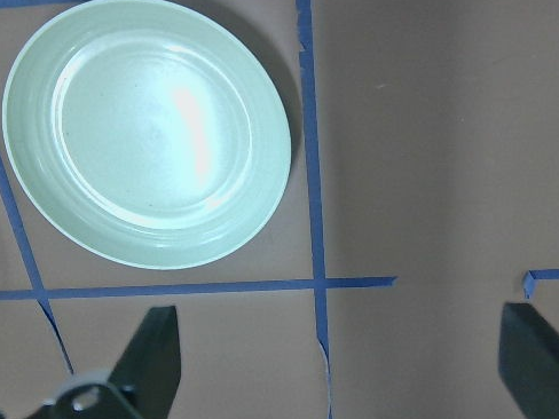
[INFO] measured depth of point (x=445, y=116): 0.37 m.
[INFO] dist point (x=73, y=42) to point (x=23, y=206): 0.15 m.
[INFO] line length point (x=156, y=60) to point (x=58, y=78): 0.07 m.
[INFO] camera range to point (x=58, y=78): 0.36 m.
